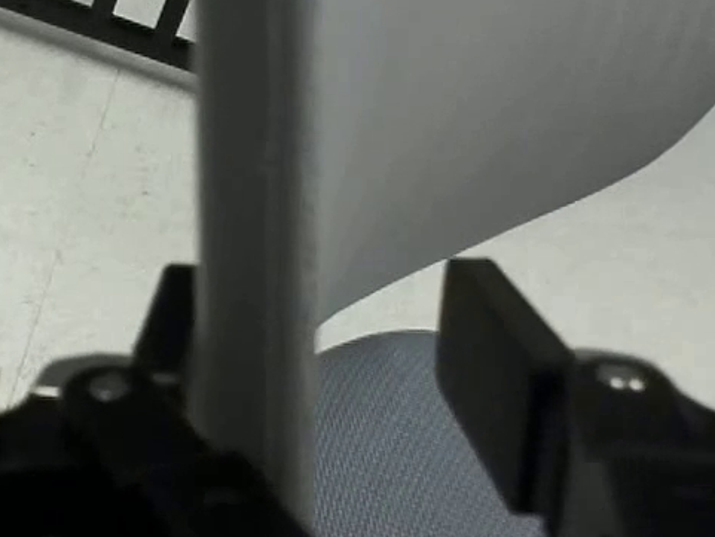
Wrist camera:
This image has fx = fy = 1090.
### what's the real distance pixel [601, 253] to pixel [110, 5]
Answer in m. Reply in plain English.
From pixel [601, 253] to pixel [110, 5] it is 0.78 m.

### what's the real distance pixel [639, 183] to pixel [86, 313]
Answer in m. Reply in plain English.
From pixel [639, 183] to pixel [86, 313] it is 0.98 m.

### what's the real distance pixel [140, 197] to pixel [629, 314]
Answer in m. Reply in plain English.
From pixel [140, 197] to pixel [629, 314] it is 0.69 m.

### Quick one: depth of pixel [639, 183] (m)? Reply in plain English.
From where the picture was taken, pixel [639, 183] is about 1.81 m away.

